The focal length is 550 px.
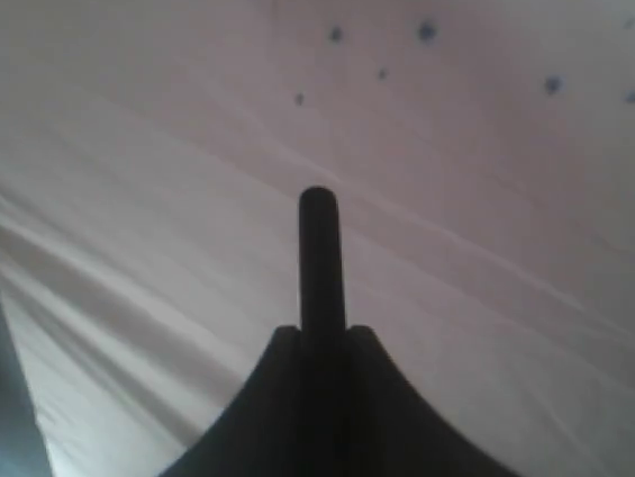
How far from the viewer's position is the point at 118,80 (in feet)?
1.71

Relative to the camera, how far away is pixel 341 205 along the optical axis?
0.46m

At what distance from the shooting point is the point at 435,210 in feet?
1.35

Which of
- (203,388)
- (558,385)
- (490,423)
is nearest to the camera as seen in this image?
(558,385)

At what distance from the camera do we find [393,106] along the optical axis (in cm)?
37.9

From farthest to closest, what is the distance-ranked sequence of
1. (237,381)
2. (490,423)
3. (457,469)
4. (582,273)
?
(237,381) > (490,423) > (582,273) > (457,469)

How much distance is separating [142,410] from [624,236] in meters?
0.92

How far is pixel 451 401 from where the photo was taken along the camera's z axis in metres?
0.53

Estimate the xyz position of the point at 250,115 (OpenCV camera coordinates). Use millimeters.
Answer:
(-56, -102, 455)

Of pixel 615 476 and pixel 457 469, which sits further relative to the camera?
pixel 615 476

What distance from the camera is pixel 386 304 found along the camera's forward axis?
50.2cm

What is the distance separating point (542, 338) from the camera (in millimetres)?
430

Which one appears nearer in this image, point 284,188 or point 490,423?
point 284,188

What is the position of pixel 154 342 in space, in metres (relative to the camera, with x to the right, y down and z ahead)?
(-0.243, 0.154, 0.830)

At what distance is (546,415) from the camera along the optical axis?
18.74 inches

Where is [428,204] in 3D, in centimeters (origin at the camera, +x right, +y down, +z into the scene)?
(8.3, -2.6, 41.3)

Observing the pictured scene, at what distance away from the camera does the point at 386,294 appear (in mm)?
494

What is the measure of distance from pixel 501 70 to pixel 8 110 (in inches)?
23.39

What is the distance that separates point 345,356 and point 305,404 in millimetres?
15

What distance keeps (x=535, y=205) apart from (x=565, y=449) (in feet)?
0.80

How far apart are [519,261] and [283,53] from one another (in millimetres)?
227

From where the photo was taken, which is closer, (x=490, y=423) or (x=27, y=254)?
(x=490, y=423)

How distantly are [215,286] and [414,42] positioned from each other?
38.9 centimetres
